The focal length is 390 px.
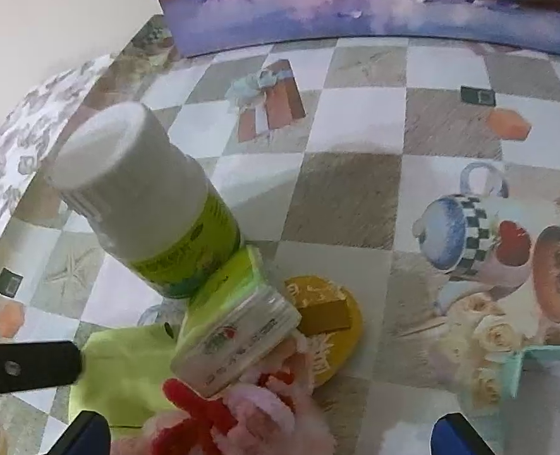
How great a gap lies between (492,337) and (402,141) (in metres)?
0.129

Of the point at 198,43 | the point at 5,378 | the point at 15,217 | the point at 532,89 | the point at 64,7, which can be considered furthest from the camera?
the point at 64,7

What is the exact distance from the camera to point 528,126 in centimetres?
20.9

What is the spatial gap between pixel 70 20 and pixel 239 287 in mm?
555

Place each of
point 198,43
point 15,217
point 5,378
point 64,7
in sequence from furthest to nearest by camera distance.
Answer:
point 64,7 → point 198,43 → point 15,217 → point 5,378

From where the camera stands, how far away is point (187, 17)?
0.343m

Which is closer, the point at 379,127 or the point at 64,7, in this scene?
the point at 379,127

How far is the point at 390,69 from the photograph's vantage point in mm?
273

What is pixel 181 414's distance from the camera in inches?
5.34

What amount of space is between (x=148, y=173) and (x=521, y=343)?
173 mm

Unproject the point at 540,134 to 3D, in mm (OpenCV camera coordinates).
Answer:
(164, -67, 203)

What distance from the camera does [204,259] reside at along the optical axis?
17.5 centimetres

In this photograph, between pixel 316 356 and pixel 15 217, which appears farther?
pixel 15 217

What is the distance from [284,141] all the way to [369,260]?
109 millimetres

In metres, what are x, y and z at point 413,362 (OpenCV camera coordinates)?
(0.060, 0.058, 0.157)

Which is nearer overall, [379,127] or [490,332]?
[490,332]

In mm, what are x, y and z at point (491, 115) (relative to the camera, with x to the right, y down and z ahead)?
(137, -79, 221)

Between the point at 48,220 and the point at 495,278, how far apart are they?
32.1 centimetres

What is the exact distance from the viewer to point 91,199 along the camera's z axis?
13.1 centimetres

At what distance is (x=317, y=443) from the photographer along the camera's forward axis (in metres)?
0.127

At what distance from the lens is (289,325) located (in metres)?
0.129

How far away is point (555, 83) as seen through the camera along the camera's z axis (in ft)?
0.738

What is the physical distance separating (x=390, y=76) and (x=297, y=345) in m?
0.218
